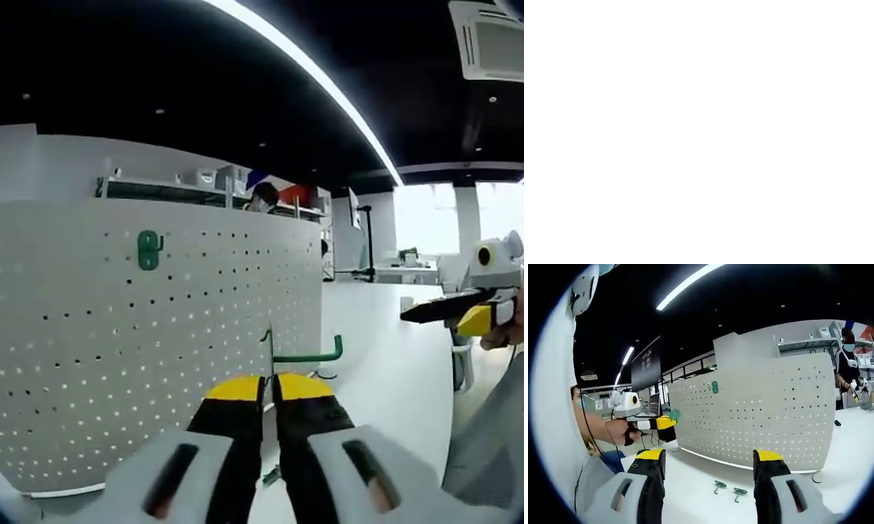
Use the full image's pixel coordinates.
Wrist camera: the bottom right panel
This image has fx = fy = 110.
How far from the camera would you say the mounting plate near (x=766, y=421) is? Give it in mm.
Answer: 304 mm
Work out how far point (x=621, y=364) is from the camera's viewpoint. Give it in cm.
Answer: 333.5 cm
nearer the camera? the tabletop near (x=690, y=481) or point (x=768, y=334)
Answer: the tabletop near (x=690, y=481)
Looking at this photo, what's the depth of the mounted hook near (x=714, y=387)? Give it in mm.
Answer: 413 mm
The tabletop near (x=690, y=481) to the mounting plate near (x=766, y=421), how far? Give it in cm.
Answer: 32.7 cm
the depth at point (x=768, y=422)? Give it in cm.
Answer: 30.0 cm
